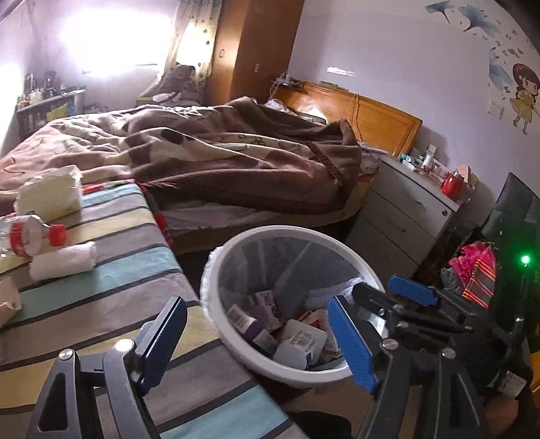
If I'm looking through this camera, how far away is the surface at (x=422, y=256)? In millimetres, please.
Answer:
756 mm
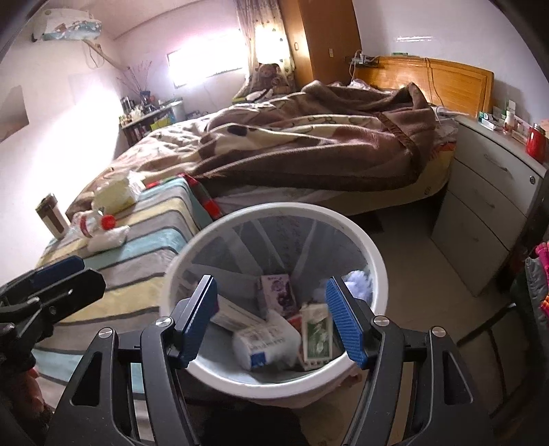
If I'm looking through this camera, how far away is the surface at (x=186, y=77)? In millimetres, please.
Answer:
1999 mm
